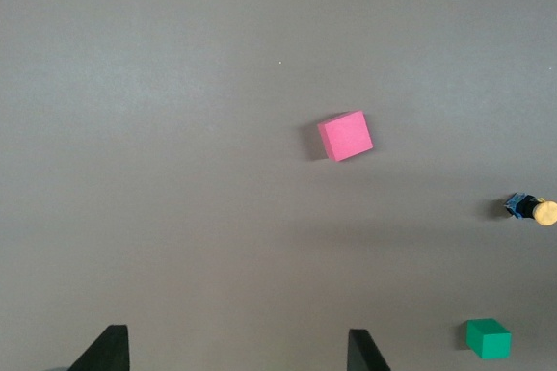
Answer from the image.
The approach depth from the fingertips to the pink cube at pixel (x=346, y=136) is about 0.404 metres.
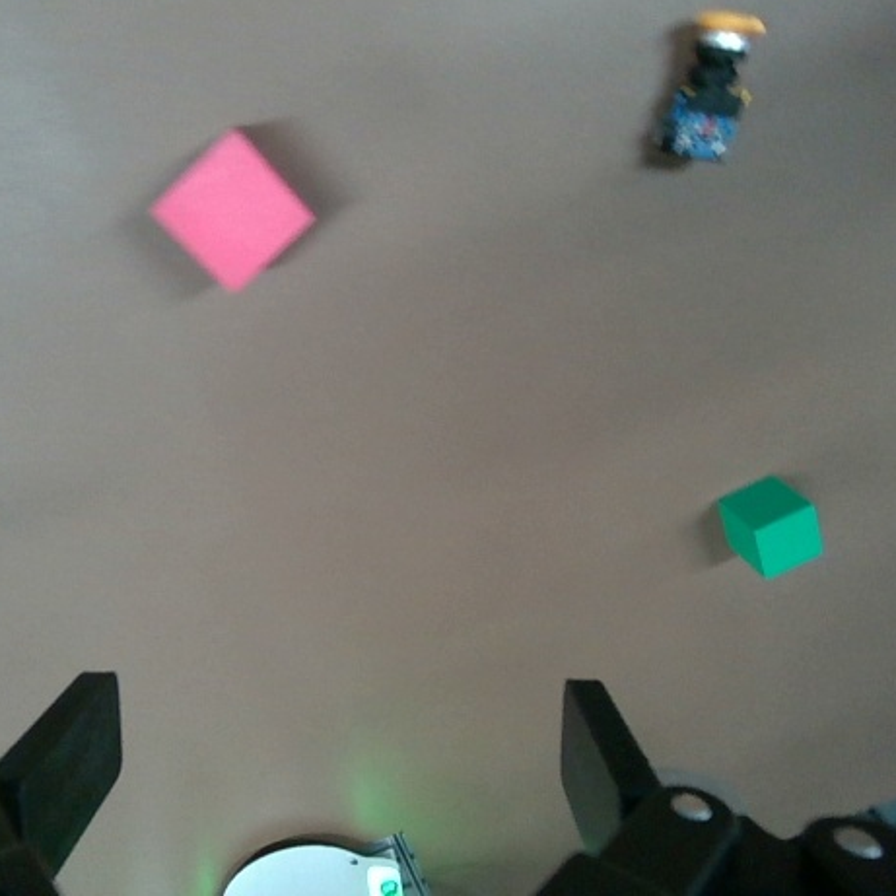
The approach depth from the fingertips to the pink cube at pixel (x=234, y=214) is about 0.243 metres.
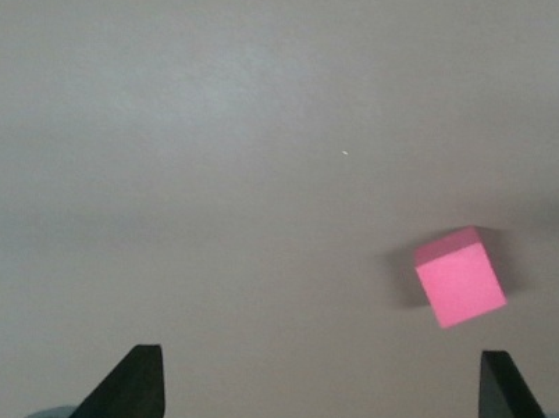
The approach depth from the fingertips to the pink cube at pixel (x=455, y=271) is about 0.288 metres.
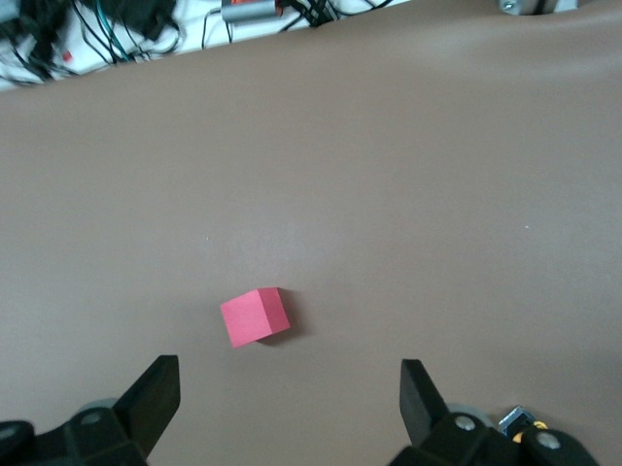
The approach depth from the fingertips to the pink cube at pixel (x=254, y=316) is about 0.302 metres.
